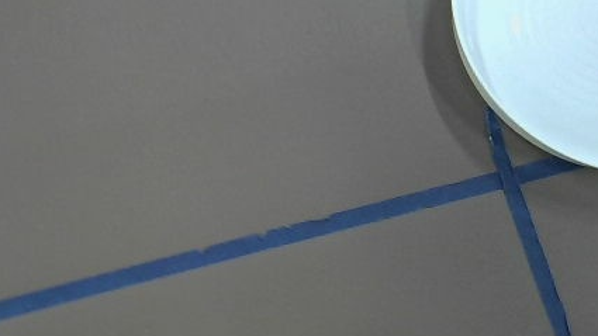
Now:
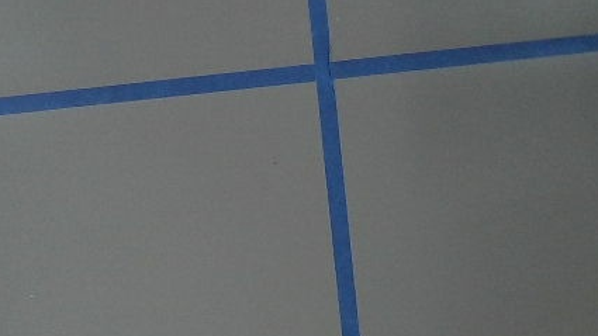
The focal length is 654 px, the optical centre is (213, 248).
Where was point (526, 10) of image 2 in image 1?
out of view
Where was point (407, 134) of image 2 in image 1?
out of view
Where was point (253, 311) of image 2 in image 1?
out of view
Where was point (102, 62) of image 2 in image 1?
out of view
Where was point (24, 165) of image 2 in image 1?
out of view
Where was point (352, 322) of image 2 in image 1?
out of view
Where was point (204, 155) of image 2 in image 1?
out of view
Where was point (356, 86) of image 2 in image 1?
out of view
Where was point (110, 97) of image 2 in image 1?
out of view
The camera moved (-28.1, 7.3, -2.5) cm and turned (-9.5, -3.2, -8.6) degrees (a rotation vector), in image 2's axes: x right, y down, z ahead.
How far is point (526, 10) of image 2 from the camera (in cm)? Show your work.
Same point in image 1: out of view, so can't triangulate
Depth by eye ≈ 36.2 cm
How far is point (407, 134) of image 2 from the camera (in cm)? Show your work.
Same point in image 1: out of view, so can't triangulate
Depth by eye ≈ 36.5 cm
